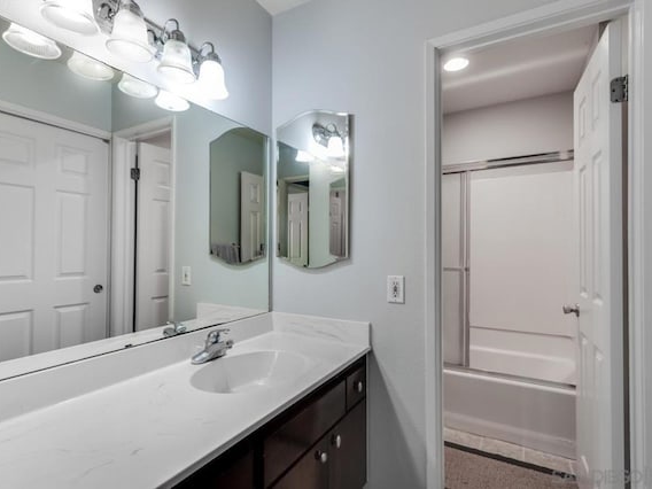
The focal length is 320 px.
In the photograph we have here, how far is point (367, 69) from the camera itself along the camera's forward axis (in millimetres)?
1496

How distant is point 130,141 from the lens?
1125 mm

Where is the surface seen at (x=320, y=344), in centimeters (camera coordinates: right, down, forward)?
(-2, 47, 151)

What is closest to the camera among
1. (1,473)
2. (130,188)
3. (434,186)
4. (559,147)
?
(1,473)

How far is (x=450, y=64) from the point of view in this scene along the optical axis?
81.2 inches

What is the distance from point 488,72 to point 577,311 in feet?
5.35

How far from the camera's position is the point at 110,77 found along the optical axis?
3.49 feet

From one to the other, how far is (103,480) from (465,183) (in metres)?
3.04

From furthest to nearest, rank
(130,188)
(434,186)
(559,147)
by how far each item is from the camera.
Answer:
(559,147)
(434,186)
(130,188)

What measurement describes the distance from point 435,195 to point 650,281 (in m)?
0.73

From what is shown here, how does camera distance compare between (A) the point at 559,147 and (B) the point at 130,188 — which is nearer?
(B) the point at 130,188

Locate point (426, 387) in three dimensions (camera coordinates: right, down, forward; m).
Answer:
(0.42, 0.60, 1.37)

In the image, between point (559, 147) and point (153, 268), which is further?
point (559, 147)

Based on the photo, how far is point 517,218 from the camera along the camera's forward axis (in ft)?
9.15

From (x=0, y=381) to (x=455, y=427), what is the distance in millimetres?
2422

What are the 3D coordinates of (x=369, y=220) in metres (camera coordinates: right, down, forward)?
(0.20, -0.11, 1.50)

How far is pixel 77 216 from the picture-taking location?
98 centimetres

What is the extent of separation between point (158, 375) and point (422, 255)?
43.6 inches

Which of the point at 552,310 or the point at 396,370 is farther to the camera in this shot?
the point at 552,310

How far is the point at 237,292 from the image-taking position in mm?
1605

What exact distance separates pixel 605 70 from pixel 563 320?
2121mm

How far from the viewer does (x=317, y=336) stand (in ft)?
5.31
